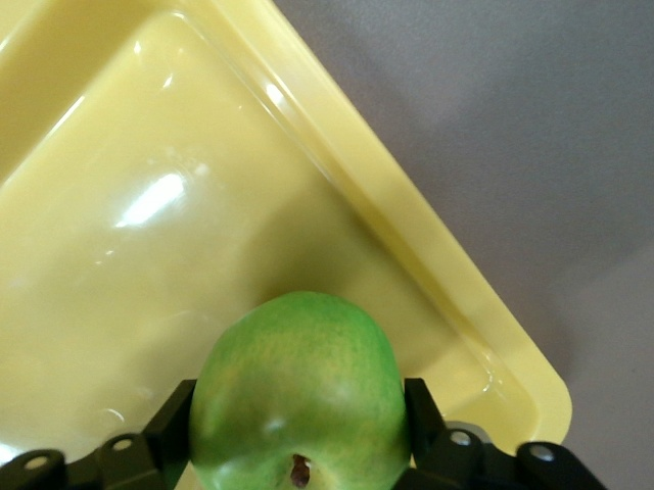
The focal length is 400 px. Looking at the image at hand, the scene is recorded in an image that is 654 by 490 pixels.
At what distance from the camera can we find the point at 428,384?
189mm

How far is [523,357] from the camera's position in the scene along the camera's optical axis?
151 millimetres

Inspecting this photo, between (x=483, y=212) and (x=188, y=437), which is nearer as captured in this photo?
(x=188, y=437)

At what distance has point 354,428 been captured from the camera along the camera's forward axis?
11.7 cm

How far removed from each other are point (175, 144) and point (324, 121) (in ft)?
0.21

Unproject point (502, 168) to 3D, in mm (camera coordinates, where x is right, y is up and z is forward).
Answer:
(69, 31, 156)

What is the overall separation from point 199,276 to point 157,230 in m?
0.03

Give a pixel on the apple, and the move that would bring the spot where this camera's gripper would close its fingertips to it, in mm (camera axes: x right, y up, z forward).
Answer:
(299, 397), offset (2, 15, -47)

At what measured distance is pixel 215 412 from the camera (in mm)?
120

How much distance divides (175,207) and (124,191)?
0.02 metres

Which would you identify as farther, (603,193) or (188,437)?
(603,193)

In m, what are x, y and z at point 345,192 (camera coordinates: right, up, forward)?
(0.006, 0.021, 0.153)

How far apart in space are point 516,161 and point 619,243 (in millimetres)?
61

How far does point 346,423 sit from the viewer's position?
117 millimetres

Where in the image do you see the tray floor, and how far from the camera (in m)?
[134,225], 0.161 m

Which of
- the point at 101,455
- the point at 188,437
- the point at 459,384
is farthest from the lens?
the point at 459,384

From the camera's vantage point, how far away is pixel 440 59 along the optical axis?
5.57 inches

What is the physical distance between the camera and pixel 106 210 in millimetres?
159

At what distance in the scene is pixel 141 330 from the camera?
0.593 ft
